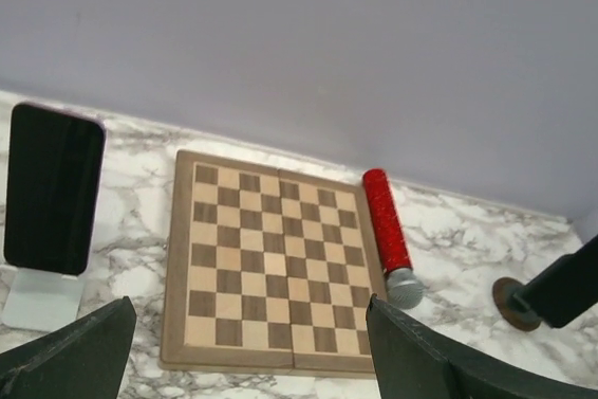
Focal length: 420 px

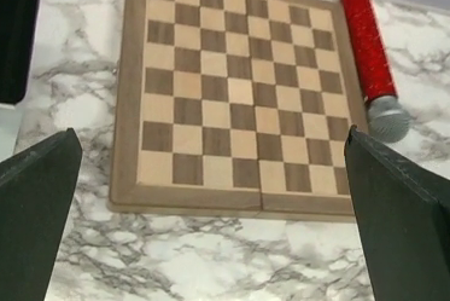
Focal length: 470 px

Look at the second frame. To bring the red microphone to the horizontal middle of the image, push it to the left.
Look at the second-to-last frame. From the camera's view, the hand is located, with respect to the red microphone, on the left.
